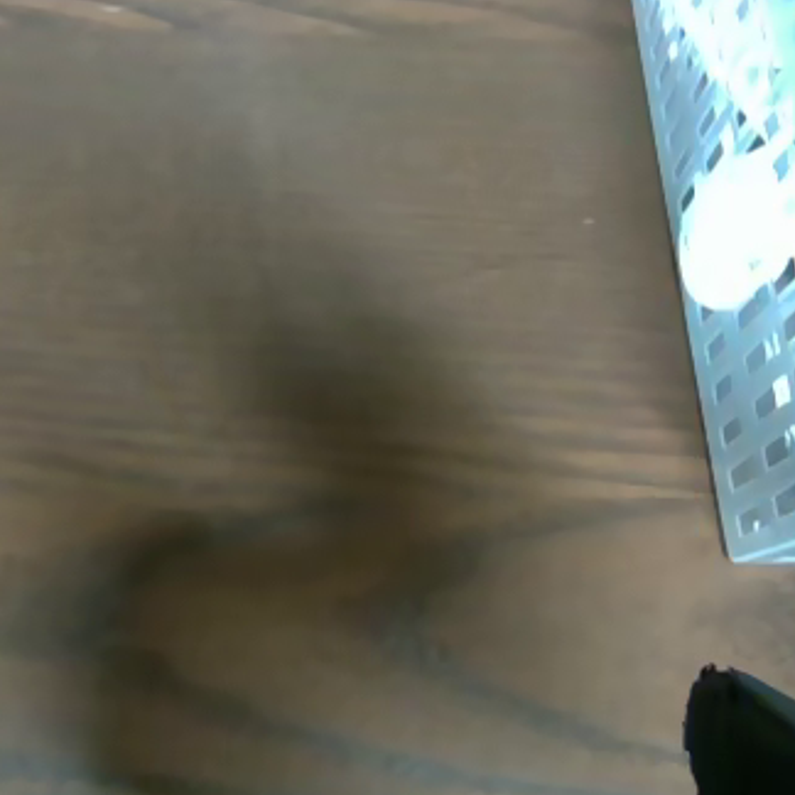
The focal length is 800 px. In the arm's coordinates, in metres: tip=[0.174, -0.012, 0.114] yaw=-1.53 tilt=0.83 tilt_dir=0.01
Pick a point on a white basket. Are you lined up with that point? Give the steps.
White basket: at (793, 518)
Spot straight below the gripper: (286, 730)
Gap right in the picture ≈ 0.127 m
Gap up in the picture ≈ 0.051 m
Picture right, in the arm's axes = (cos(yaw), sin(yaw)) = (cos(-1.53), sin(-1.53)) = (0.041, -0.999)
Picture up, in the arm's axes = (-sin(yaw), cos(yaw)) = (0.999, 0.041)
Move = gap right × picture right + gap up × picture up = 0.127 × (0.041, -0.999) + 0.051 × (0.999, 0.041) = (0.056, -0.125) m
Goal = tip + move = (0.174, -0.012) + (0.056, -0.125) = (0.230, -0.137) m
Length of the move = √(0.056² + (-0.125)²) = 0.137 m
Lined up (within 0.02 m)? 0.137 ≥ 0.02, so no
